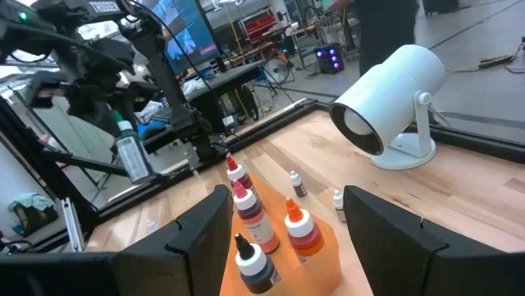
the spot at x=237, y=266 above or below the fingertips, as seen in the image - below
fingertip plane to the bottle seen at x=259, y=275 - 3.9in
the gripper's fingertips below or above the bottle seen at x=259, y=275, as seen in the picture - above
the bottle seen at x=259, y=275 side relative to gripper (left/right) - left
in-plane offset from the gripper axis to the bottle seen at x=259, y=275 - left: 0.6in, down: 5.7in
